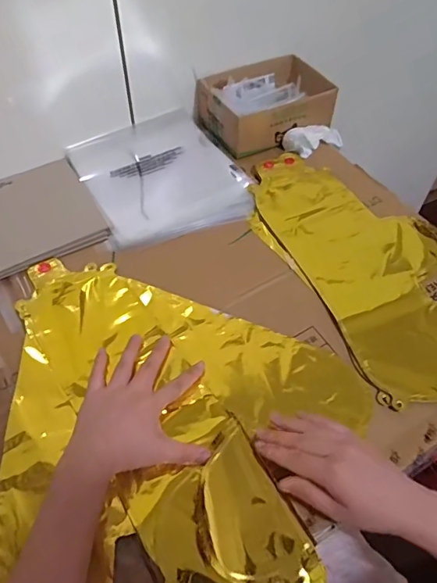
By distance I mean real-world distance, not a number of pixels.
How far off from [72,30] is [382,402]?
0.60 meters

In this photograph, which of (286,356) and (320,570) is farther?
(286,356)

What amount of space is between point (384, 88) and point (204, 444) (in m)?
1.31

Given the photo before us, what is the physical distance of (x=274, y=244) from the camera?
60.5 centimetres

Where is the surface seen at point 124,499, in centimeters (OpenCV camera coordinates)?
(-8.7, 19.2, 42.0)

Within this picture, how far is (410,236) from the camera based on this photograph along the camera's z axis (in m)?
0.61

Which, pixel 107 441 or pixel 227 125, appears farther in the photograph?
pixel 227 125

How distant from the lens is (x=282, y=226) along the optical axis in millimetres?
615

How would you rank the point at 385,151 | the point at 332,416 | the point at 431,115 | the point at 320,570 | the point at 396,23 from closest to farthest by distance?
1. the point at 320,570
2. the point at 332,416
3. the point at 396,23
4. the point at 431,115
5. the point at 385,151

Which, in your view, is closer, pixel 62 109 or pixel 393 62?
pixel 62 109

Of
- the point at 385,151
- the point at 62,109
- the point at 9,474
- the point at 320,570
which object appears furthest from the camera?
the point at 385,151

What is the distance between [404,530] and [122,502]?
24.6 cm

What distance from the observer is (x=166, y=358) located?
0.50m

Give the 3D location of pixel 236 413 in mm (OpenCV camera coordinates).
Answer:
(19, 124, 462)

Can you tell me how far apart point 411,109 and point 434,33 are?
0.22 metres

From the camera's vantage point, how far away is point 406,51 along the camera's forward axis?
1.27 metres

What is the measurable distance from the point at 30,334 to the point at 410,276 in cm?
46.4

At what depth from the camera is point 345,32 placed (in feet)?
4.25

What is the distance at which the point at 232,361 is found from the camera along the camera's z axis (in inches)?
19.61

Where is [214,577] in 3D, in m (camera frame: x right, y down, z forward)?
(-0.004, 0.241, 0.384)

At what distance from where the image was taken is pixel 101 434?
0.42m

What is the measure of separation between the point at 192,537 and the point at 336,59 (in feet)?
4.46

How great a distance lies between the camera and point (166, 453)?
42.4 centimetres
